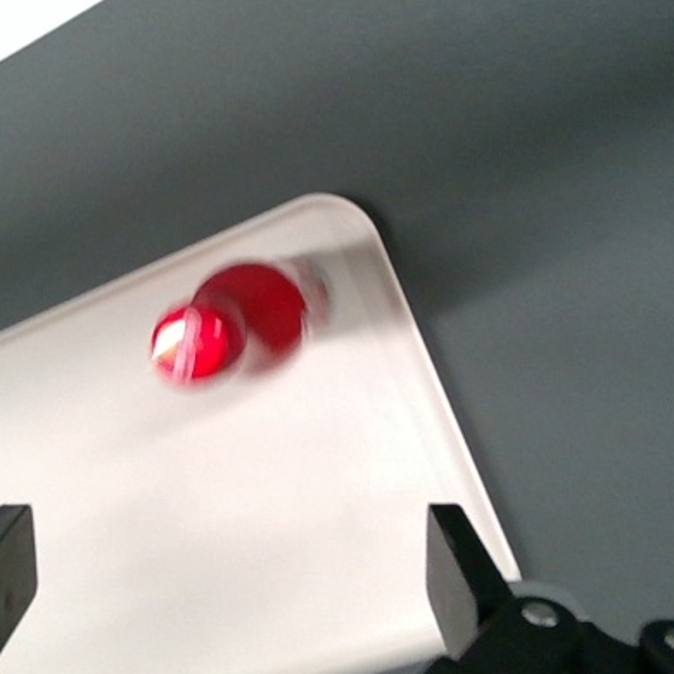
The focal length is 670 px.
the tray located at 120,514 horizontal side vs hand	left
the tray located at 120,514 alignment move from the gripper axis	0.086 metres left, 0.128 metres down
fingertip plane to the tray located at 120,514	0.262 metres
